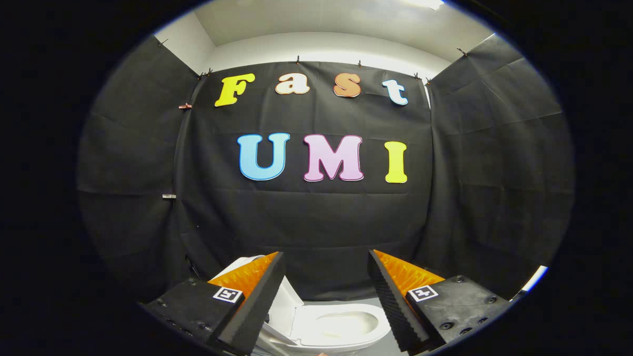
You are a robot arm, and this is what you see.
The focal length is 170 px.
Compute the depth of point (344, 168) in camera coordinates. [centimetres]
100.7 centimetres.

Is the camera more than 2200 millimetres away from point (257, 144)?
No.

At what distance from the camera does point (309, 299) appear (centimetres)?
99.2 centimetres.

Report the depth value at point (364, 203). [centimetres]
99.2 centimetres.

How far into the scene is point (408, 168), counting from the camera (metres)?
1.045 metres.

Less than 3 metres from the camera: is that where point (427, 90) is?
Yes.

